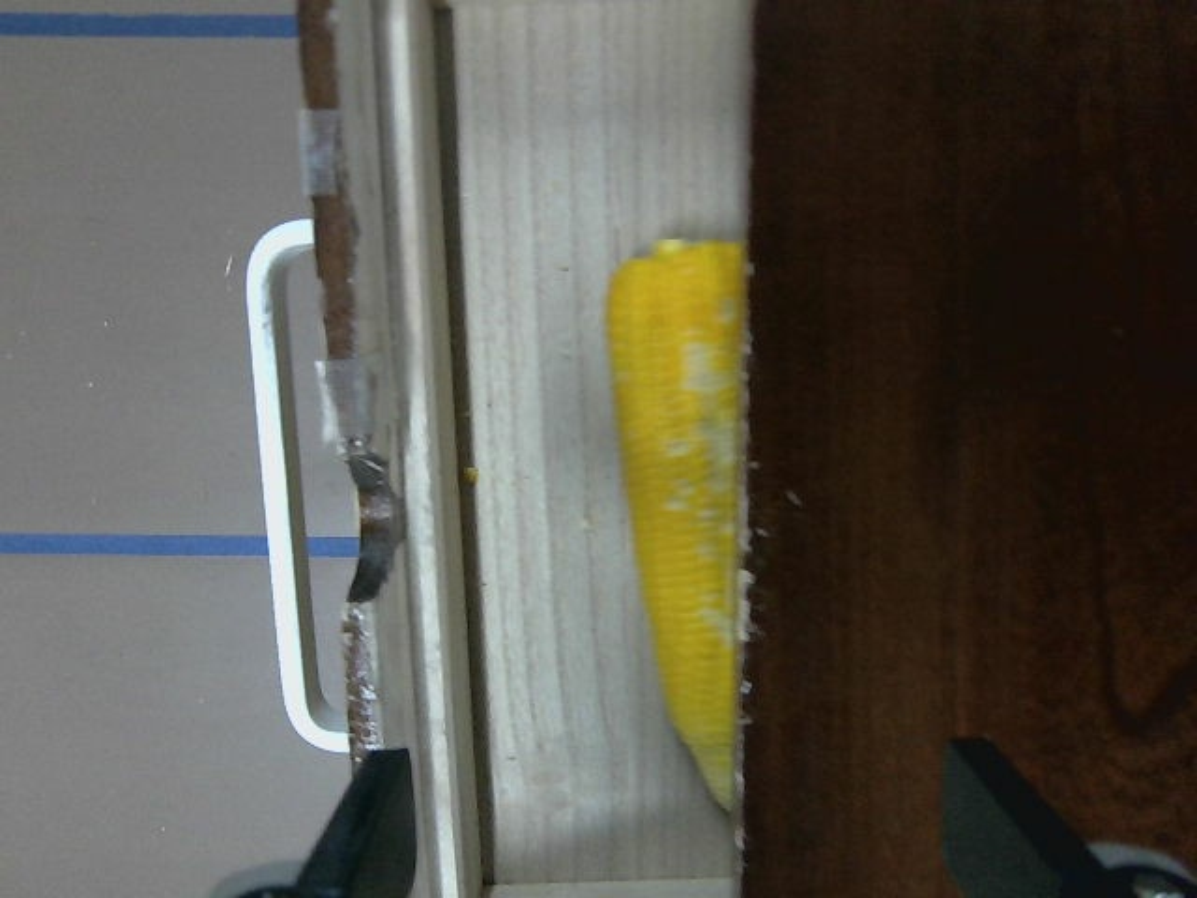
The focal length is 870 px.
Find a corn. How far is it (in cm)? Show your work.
Location: (676, 304)
Edges: (676, 242), (676, 726)
Size in pixels = 726 − 242 = 484 px
Actual size ≈ 16.0 cm
Depth = focal length × actual size ÷ size in pixels = 870 × 16.0 ÷ 484 = 28.8 cm
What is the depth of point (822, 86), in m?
0.192
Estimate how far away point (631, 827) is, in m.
0.311
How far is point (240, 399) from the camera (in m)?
0.413
